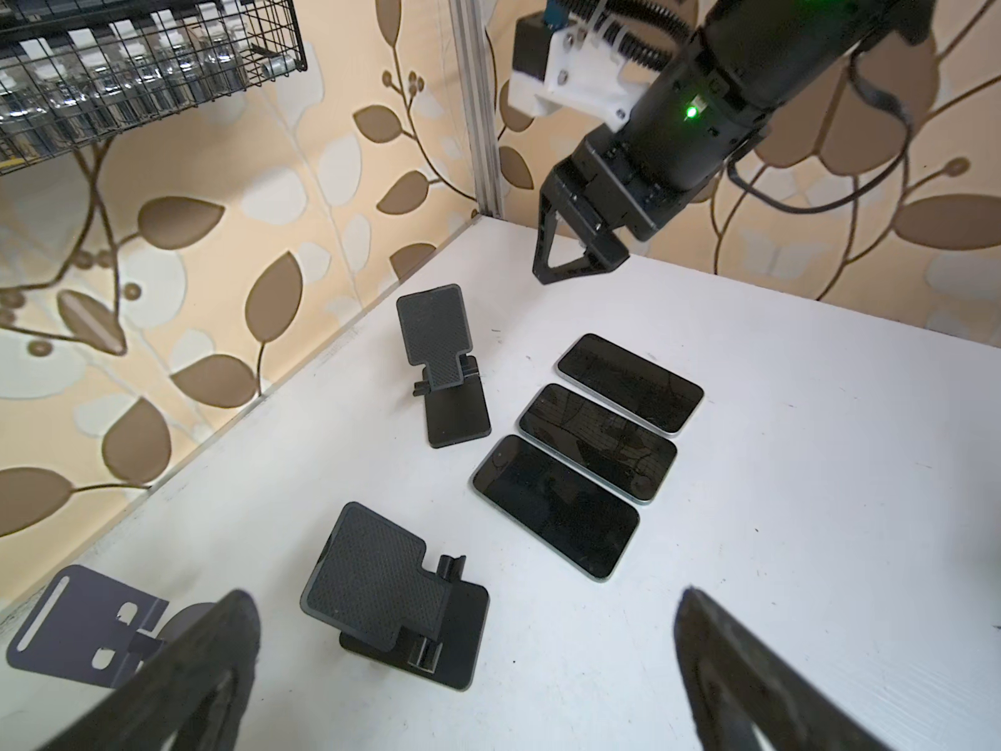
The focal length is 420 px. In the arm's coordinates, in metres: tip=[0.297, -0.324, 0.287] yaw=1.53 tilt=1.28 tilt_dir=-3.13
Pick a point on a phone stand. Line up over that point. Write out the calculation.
Phone stand: at (408, 616)
Going straight down, the gripper lands: below the picture
Offset right in the picture ≈ -0.071 m
Offset up in the picture ≈ 0.067 m
Picture right, in the arm's axes = (cos(yaw), sin(yaw)) = (cos(1.53), sin(1.53)) = (0.041, 0.999)
Picture up, in the arm's axes = (-sin(yaw), cos(yaw)) = (-0.999, 0.041)
Move = offset right · picture right + offset up · picture up = -0.071 · (0.041, 0.999) + 0.067 · (-0.999, 0.041) = (-0.070, -0.068) m
Target = tip + move = (0.297, -0.324) + (-0.070, -0.068) = (0.227, -0.392) m
Length of the move = √((-0.070)² + (-0.068)²) = 0.098 m
Lined up before moving (within 0.02 m)? 0.098 ≥ 0.02, so no
